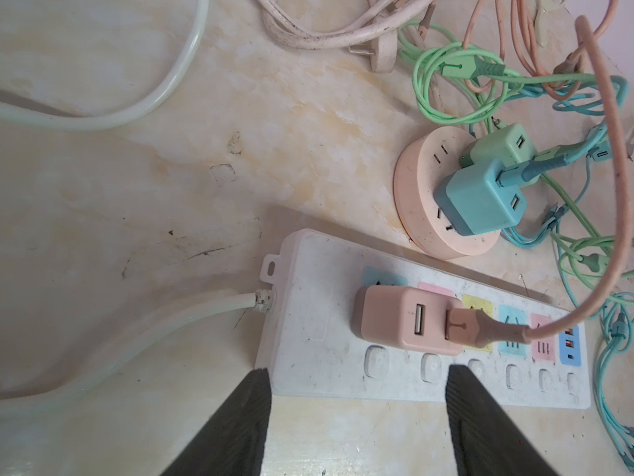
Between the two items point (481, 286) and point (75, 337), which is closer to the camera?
point (75, 337)

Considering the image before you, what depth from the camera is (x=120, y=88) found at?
17.1cm

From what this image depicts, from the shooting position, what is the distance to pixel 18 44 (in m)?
0.157

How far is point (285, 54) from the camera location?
21.3cm

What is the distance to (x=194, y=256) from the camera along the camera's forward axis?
0.176 metres

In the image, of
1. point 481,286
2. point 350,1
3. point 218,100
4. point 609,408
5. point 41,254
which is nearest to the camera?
point 41,254

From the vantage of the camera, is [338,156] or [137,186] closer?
[137,186]

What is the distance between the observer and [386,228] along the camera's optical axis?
0.751 ft

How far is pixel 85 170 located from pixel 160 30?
87 millimetres

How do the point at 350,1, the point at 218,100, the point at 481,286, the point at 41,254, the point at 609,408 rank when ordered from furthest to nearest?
the point at 609,408
the point at 350,1
the point at 481,286
the point at 218,100
the point at 41,254

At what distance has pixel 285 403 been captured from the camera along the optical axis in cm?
18.5

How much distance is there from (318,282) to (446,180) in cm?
11.9

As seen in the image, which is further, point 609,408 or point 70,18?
point 609,408

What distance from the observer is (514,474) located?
5.6 cm

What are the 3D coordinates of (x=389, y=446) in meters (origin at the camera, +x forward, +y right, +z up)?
(0.207, 0.049, -0.128)

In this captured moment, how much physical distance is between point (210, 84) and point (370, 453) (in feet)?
0.781

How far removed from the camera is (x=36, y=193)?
154 millimetres

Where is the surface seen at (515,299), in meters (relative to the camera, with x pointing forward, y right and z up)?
(0.234, 0.164, -0.047)

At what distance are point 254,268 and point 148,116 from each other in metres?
0.097

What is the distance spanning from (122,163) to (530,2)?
55.3cm

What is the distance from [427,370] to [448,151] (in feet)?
0.497

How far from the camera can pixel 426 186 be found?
21.3cm

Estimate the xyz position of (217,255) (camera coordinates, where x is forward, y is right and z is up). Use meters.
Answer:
(0.180, -0.054, -0.008)
